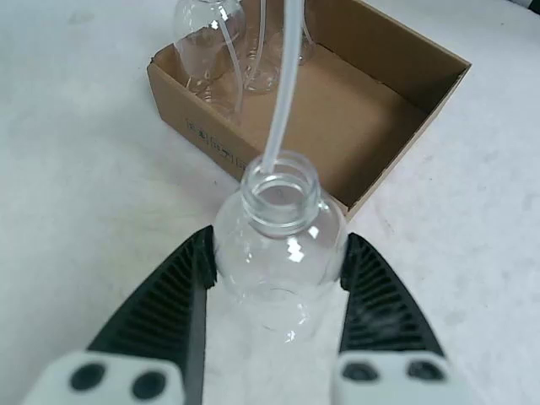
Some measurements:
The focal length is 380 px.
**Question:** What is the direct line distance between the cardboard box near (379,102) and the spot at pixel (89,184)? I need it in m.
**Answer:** approximately 0.237 m

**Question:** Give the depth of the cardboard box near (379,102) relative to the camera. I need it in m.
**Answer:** approximately 0.327 m

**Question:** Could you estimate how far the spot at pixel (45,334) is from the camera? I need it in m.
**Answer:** approximately 0.210 m

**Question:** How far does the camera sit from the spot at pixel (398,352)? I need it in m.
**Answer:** approximately 0.081 m

